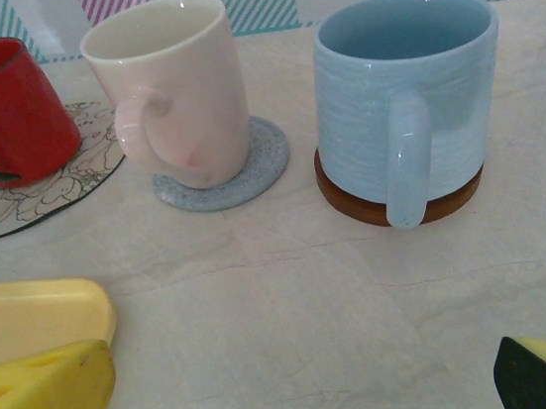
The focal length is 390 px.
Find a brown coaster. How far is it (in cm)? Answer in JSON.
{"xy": [348, 203], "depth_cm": 23.6}
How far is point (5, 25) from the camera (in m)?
0.49
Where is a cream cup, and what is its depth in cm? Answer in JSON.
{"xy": [179, 87], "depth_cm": 19.9}
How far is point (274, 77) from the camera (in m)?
0.38
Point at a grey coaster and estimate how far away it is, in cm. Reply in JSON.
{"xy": [259, 161], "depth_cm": 28.3}
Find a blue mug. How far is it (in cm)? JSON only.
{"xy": [402, 92], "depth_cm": 17.2}
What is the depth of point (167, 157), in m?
0.23
